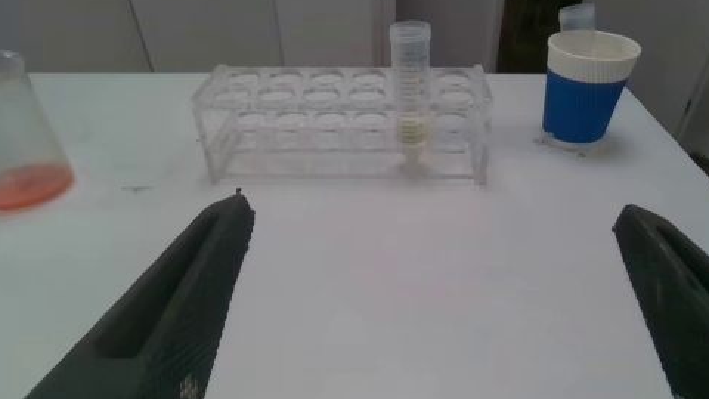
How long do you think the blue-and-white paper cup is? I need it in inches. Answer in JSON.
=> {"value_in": 4.0}
